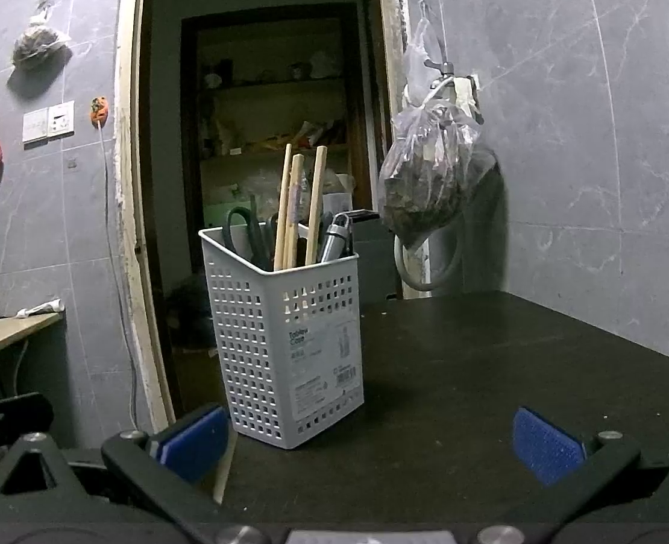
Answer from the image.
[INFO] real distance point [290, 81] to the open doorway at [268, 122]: 255 millimeters
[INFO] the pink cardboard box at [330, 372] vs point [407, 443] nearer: Not in frame
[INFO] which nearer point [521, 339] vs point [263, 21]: Point [521, 339]
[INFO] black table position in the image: [516, 363]
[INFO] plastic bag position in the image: [434, 177]
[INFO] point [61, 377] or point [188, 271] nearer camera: Point [61, 377]
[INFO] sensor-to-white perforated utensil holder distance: 328 millimeters
